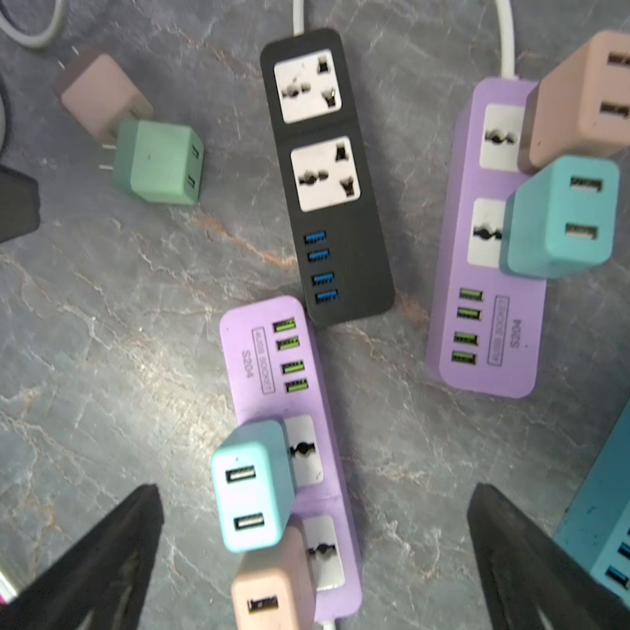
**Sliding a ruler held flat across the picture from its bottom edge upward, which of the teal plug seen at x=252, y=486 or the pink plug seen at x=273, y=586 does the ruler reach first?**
the pink plug

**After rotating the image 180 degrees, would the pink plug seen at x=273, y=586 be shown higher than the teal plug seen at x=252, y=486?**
yes

